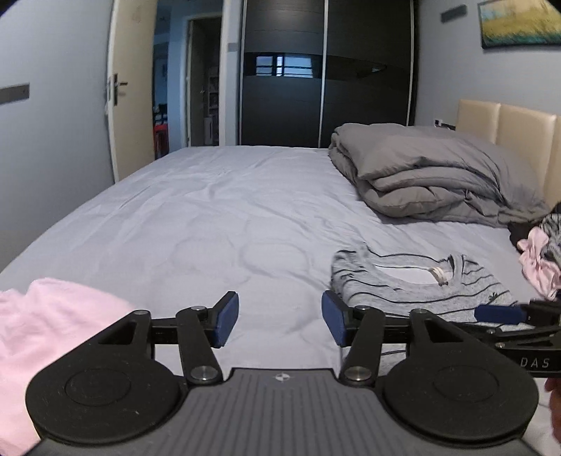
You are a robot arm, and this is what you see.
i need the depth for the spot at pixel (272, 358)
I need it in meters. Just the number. 0.276
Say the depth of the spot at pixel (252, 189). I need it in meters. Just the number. 0.798
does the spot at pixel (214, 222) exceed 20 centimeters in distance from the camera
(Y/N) Y
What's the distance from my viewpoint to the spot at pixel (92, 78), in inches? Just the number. 49.2
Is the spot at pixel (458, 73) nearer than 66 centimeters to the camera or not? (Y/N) N
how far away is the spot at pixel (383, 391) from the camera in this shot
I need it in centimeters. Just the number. 5.2
